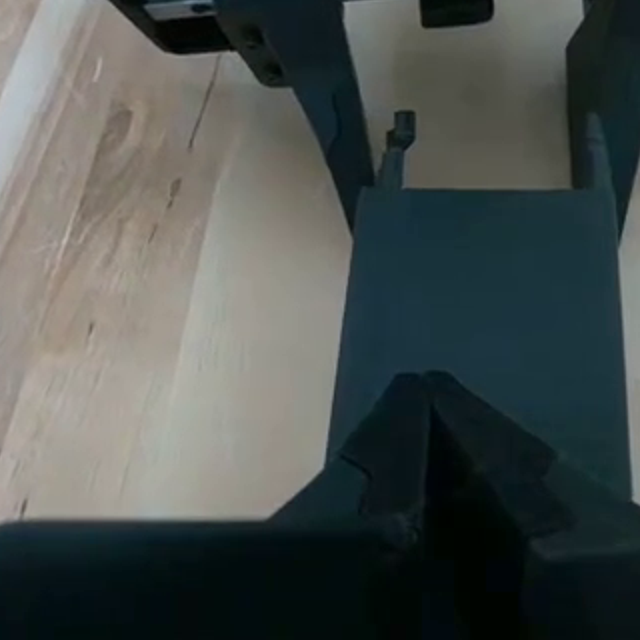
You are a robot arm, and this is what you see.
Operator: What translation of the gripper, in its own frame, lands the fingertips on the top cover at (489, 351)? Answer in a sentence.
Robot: The move that takes the tool tip to the top cover at (489, 351), in its own frame, is 13 millimetres right, 3 millimetres up and 9 millimetres forward.
